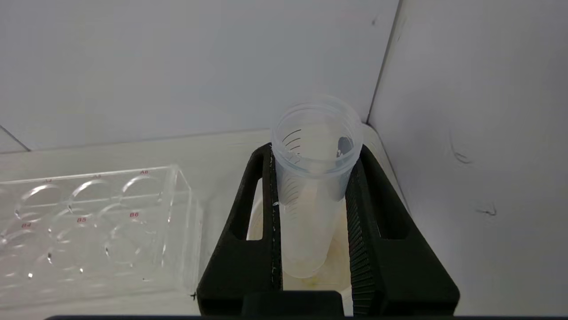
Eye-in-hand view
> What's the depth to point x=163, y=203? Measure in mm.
From where the picture was taken, point x=163, y=203 is about 238mm away.
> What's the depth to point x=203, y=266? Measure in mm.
From where the picture was taken, point x=203, y=266 is about 253mm away.
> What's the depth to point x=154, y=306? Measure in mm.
From where the picture was taken, point x=154, y=306 is about 236mm away.
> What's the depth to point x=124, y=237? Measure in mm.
From where the picture was taken, point x=124, y=237 is about 223mm away.
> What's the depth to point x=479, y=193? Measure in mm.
From where the picture was taken, point x=479, y=193 is about 175mm away.
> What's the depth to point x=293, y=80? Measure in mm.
From where the picture was taken, point x=293, y=80 is about 294mm away.
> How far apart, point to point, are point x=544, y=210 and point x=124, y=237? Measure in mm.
From point x=544, y=210 to point x=124, y=237 it is 264mm.
